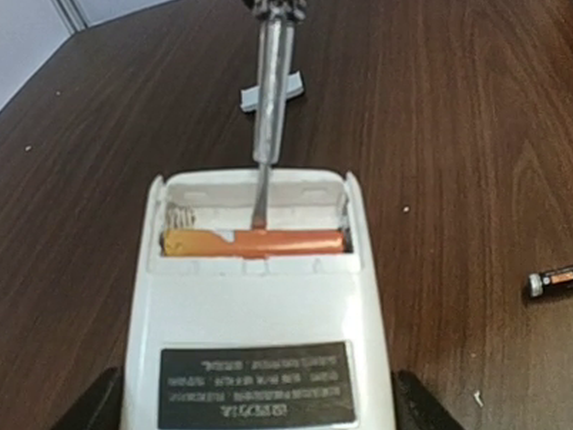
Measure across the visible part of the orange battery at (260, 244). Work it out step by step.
Actual size ≈ 4.2 cm
Edge pixels: (164, 244), (344, 244)
Size in the image = 344 − 164 = 180 px
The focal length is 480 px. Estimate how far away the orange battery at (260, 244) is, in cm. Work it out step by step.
Depth = focal length × actual size ÷ size in the image = 480 × 4.2 ÷ 180 = 11.2 cm
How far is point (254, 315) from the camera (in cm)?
9.4
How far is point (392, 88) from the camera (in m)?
0.323
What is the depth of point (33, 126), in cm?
51.8
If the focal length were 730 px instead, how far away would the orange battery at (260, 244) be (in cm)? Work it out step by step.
Depth = focal length × actual size ÷ size in the image = 730 × 4.2 ÷ 180 = 17.0 cm
